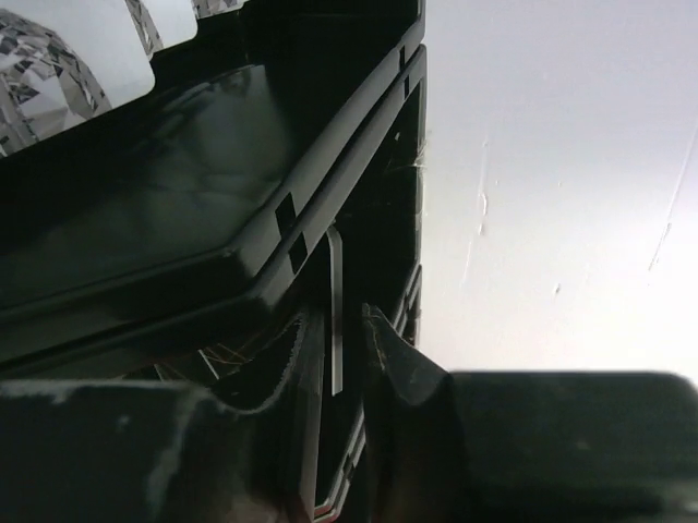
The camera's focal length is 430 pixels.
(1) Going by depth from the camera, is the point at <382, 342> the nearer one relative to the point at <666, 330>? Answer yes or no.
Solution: Yes.
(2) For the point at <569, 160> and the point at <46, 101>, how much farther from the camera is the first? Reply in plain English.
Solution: 23.2 cm behind.
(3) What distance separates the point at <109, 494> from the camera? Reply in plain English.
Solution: The camera is 2.9 cm from the point at <109, 494>.
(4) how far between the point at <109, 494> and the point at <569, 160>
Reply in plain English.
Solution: 34.8 cm
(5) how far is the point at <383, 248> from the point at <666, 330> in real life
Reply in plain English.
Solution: I get 25.1 cm.
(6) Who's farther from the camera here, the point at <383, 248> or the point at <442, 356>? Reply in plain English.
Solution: The point at <442, 356> is farther.
